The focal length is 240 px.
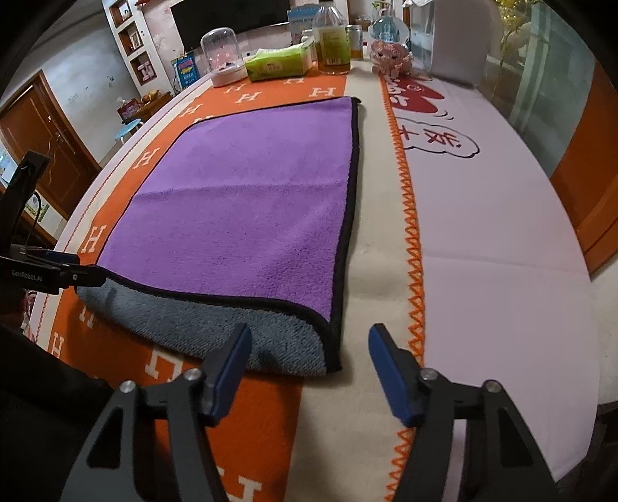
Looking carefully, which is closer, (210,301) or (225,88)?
(210,301)

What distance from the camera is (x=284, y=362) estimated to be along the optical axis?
5.13 inches

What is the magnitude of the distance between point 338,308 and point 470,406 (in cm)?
10.4

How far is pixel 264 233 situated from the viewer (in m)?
0.189

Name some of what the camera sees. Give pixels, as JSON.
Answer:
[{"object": "white appliance", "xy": [452, 39]}, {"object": "green tissue pack", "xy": [278, 61]}, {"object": "clear dome container", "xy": [224, 57]}, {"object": "blue stool", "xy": [127, 129]}, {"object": "pink plush toy", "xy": [390, 53]}]

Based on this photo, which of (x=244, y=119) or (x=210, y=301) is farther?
(x=244, y=119)

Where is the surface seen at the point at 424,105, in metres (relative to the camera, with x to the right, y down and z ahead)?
(0.190, -0.266, 0.294)

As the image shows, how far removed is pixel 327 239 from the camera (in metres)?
0.177

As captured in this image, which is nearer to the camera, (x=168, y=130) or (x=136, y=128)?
(x=168, y=130)

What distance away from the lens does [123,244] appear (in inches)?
8.41

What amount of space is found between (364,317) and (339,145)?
7.27 inches

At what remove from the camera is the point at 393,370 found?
3.19 inches

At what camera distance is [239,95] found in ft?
1.264

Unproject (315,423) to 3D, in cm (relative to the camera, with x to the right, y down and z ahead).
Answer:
(0.3, 9.8, 12.3)

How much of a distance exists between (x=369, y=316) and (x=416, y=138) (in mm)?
233

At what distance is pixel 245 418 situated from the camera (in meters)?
0.128

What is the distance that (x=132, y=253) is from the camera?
20.4 cm

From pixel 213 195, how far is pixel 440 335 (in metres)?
0.238
